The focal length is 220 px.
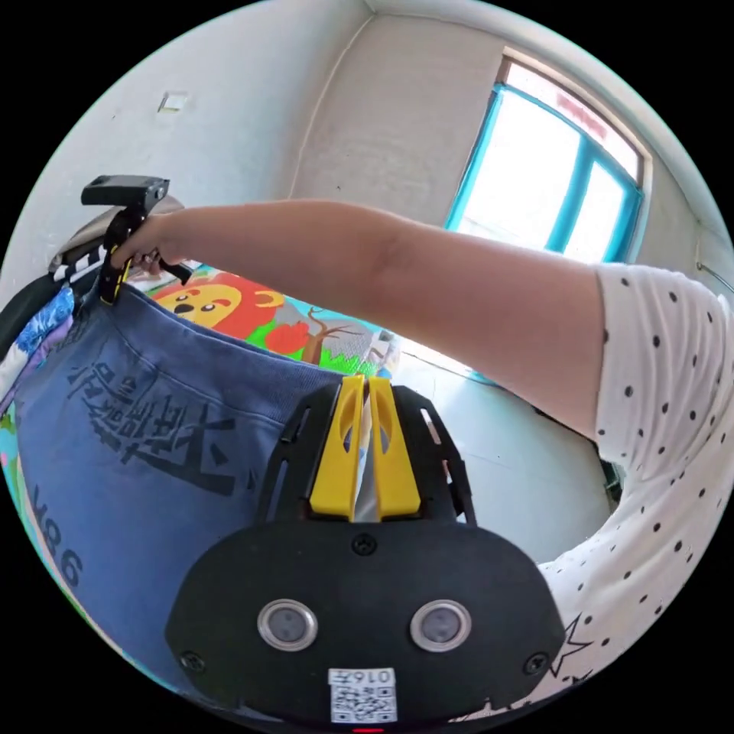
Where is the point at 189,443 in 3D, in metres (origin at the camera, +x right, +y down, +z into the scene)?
(-0.187, 0.074, 0.172)

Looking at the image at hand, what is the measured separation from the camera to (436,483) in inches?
2.60

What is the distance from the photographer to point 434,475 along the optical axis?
0.069 m

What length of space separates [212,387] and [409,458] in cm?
26.0

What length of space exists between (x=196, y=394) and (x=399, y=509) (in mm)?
269

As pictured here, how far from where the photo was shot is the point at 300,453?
0.248ft

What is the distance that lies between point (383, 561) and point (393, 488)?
26 millimetres

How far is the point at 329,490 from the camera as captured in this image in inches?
2.54

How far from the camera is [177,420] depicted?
0.602ft

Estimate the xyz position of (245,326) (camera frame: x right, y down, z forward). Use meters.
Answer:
(-0.247, -0.093, 0.383)

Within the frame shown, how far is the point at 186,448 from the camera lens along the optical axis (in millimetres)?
167

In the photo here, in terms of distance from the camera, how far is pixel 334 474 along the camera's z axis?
7.0 centimetres

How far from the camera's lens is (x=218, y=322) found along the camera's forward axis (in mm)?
370

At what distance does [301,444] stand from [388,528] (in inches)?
1.80

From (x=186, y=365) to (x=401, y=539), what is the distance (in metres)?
0.324

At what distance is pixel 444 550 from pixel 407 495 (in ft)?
0.075

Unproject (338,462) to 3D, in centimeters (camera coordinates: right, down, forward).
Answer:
(-1.1, 3.2, 7.4)

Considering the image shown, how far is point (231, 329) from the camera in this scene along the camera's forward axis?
0.366 meters
